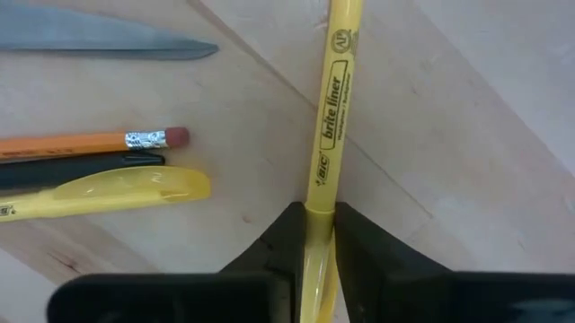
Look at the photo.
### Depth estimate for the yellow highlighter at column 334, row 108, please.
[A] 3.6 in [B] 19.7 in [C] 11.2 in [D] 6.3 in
A

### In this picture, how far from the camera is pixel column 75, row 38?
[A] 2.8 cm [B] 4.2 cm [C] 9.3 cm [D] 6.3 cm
C

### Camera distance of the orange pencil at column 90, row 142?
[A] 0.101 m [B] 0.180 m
A

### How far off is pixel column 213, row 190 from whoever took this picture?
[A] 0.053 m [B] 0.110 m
B

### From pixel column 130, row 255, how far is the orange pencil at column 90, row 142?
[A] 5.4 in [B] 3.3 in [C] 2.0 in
C

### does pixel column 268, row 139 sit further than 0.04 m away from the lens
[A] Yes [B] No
A

